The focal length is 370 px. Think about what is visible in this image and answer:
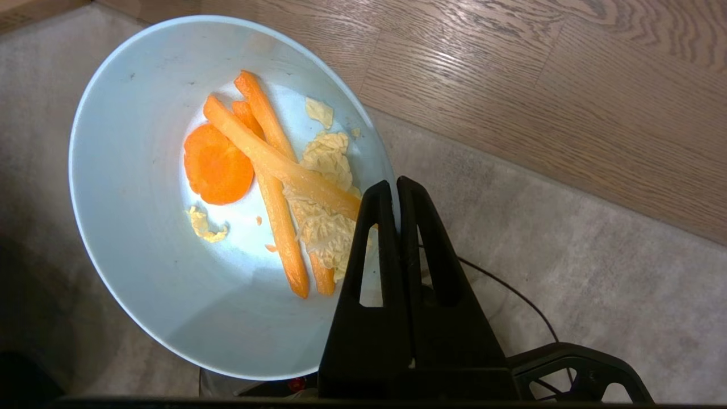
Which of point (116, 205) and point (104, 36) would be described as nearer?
point (116, 205)

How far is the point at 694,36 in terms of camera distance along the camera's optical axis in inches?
25.63

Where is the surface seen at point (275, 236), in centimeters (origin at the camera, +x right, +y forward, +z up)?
(-3.4, 14.5, -1.2)

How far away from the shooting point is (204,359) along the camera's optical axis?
5.14 inches

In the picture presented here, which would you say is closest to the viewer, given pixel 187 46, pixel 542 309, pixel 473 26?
pixel 187 46

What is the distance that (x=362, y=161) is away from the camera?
0.143 meters

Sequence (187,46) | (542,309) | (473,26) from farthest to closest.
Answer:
1. (542,309)
2. (473,26)
3. (187,46)

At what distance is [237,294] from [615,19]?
80.5 centimetres

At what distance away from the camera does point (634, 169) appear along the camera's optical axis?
0.725 metres

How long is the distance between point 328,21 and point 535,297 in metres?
0.718

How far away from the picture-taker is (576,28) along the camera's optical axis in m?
0.669

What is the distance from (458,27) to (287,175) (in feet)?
2.207

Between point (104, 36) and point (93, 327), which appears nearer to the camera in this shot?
point (104, 36)

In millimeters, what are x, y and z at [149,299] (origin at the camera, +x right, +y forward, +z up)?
(-76, 132, -33)

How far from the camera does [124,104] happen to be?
12.6 cm

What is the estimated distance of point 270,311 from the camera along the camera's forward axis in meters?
0.149

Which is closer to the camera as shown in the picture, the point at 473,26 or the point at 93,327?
the point at 473,26

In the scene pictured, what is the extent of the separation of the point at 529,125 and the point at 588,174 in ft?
0.515

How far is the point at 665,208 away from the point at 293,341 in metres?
0.871

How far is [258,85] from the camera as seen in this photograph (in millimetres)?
140

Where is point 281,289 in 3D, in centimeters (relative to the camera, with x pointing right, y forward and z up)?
(-3.4, 15.4, -3.5)

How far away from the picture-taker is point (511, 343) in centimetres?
84.3

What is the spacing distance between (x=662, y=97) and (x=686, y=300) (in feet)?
1.426
